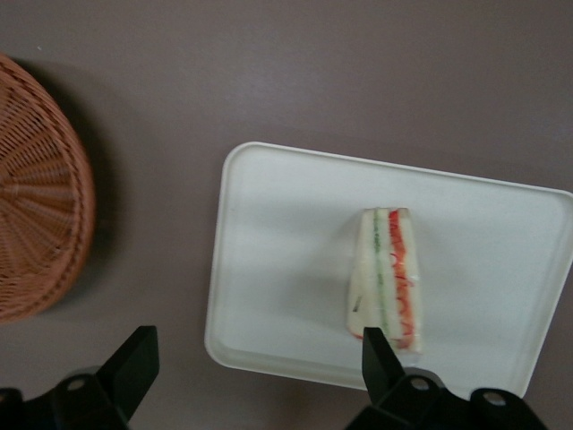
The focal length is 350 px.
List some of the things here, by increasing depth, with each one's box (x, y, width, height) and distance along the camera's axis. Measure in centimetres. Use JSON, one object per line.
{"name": "white rectangular tray", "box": [205, 142, 368, 255], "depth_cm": 37.3}
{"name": "brown wicker basket", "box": [0, 54, 95, 268], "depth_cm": 37.8}

